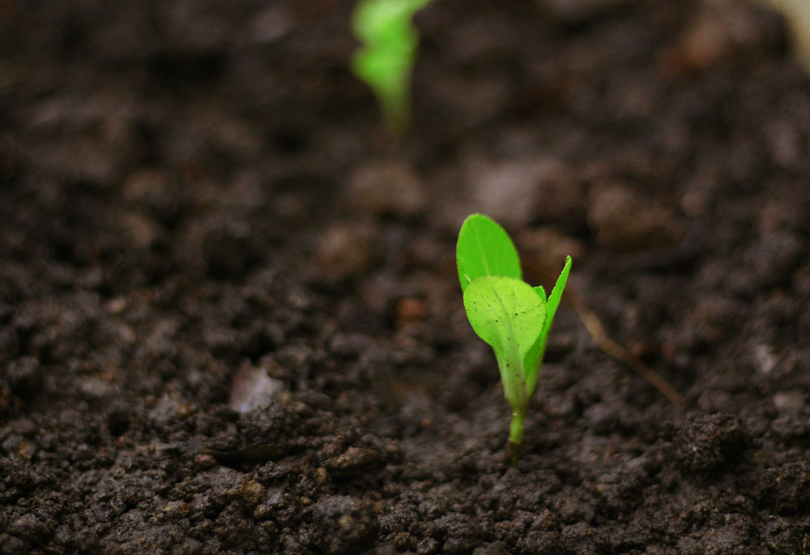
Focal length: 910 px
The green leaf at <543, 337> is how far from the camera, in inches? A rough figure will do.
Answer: Depth: 6 inches.
